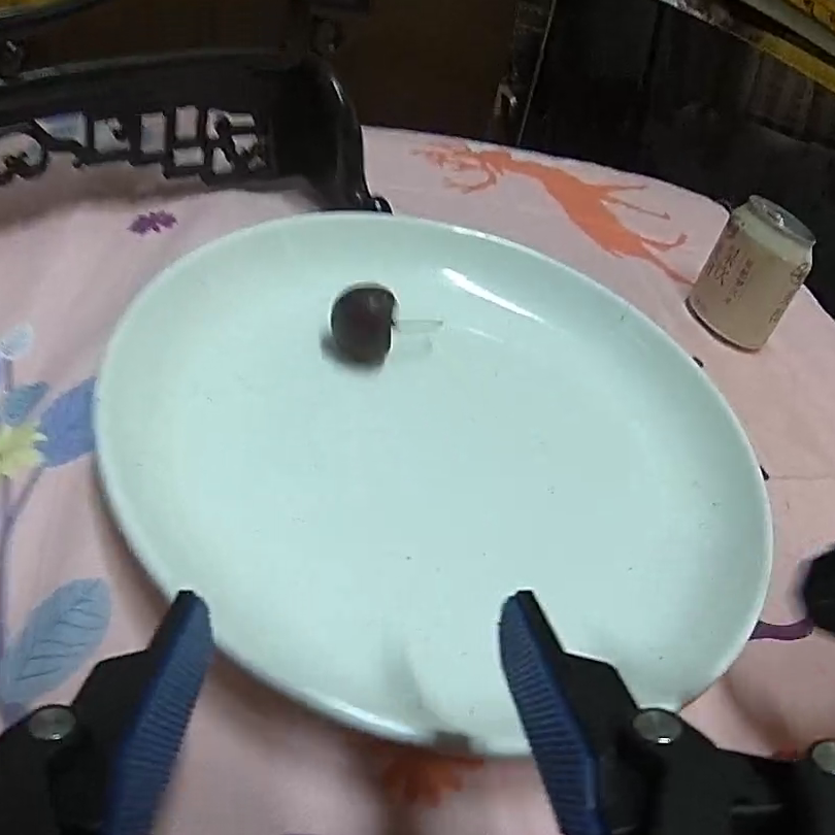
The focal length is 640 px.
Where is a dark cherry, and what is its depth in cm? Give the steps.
Position in the image: (365, 313)
Endpoints: (356, 363), (367, 284)
Size in pixels = sqrt((367 - 356)^2 + (363 - 284)^2) = 80 px
Physical size: about 3.4 cm
Distance from the camera = focal length * physical size / size in pixels = 640 * 3.4 / 80 = 27.2 cm
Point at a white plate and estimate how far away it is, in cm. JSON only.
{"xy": [354, 523], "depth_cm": 21.3}
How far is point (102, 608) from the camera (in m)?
0.17
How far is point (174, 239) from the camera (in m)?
0.32
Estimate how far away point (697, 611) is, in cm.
19.3
